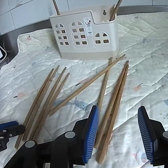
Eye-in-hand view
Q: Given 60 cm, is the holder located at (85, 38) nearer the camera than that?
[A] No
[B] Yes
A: B
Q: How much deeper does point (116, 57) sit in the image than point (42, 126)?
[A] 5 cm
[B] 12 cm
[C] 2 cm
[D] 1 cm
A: B
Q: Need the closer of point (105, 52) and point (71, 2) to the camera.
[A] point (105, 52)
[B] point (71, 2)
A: A
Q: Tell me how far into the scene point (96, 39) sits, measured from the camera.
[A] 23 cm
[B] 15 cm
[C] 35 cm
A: C
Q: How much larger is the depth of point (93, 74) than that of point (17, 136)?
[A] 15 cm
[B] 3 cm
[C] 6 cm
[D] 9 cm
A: D
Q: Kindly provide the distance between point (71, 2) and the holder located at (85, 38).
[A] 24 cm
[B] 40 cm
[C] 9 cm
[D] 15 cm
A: A
